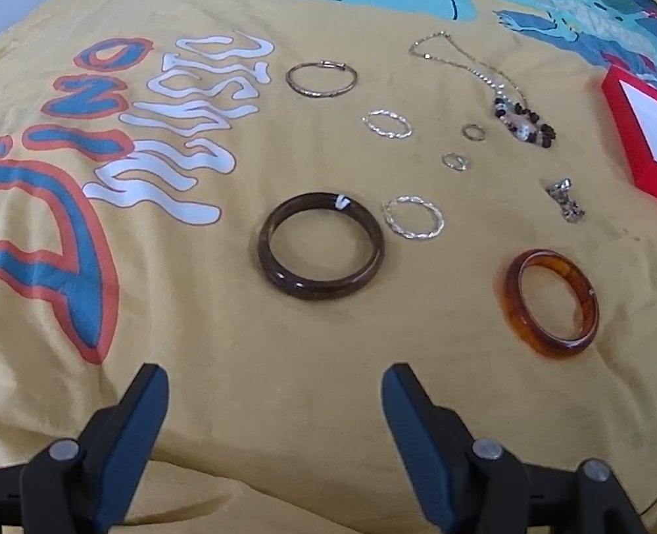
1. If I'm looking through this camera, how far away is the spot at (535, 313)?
Around 23.2 centimeters.
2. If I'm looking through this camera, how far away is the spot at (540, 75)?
Around 40.7 centimeters.
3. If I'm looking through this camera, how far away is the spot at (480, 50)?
Around 42.2 centimeters.
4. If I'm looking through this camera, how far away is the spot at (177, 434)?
Around 17.5 centimeters.
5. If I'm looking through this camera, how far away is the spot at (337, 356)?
Around 20.3 centimeters.
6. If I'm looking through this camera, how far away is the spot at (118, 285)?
Around 21.1 centimeters.
